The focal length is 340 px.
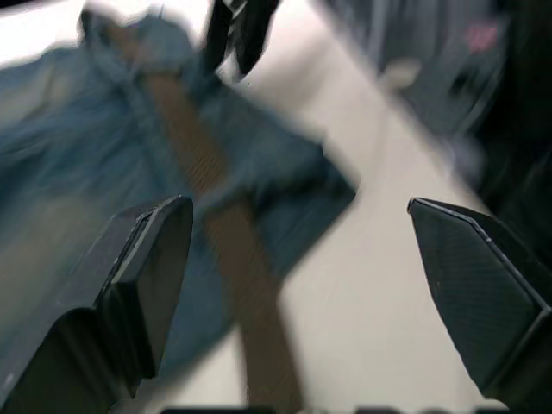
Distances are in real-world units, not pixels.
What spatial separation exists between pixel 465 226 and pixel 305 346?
0.420 ft

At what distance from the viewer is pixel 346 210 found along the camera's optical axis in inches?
9.13

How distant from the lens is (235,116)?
28.8 centimetres

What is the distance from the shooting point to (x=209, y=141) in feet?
0.879

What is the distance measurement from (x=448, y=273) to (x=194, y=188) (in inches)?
7.32

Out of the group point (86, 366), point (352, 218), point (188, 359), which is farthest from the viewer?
point (352, 218)

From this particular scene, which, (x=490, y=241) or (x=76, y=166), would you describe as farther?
(x=76, y=166)

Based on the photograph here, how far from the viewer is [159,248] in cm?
6.9

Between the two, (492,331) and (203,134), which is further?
(203,134)

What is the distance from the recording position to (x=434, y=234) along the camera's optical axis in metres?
0.089

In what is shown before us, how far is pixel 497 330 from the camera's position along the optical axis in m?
0.064

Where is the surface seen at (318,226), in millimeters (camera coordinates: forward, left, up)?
(221, -29, -13)

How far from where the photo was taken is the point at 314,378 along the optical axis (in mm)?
168

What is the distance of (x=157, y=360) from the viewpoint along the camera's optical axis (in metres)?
0.069

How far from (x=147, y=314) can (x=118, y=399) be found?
0.018 m

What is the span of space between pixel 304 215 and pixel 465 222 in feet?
0.486

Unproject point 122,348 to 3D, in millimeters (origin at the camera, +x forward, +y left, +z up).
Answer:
(60, 27, -26)

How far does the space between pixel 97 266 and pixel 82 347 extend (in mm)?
13

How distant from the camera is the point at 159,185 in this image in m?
0.253

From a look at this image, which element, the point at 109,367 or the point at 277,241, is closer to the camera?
the point at 109,367

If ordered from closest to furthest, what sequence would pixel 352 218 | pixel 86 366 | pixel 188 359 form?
pixel 86 366, pixel 188 359, pixel 352 218

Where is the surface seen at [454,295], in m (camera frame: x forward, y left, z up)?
(0.079, -0.042, -0.021)

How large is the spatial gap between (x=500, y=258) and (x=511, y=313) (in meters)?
0.010
